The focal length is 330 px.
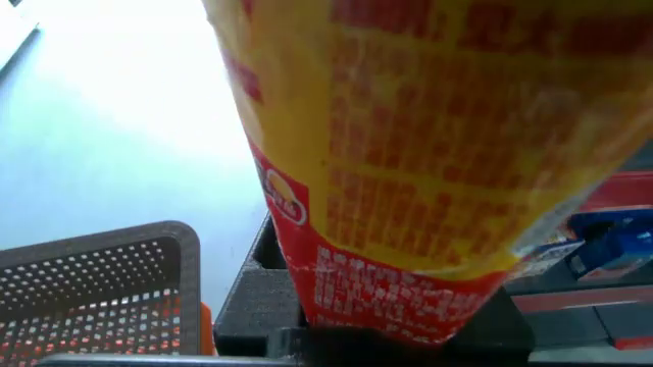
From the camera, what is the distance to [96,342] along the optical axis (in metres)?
0.332

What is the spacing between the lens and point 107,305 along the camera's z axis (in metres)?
0.350

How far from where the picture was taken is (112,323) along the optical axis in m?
0.342

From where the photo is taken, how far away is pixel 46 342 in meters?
0.331

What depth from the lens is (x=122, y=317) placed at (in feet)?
1.128

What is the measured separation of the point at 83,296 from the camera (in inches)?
13.48

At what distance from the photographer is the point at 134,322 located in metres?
0.341

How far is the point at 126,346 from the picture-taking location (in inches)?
13.02
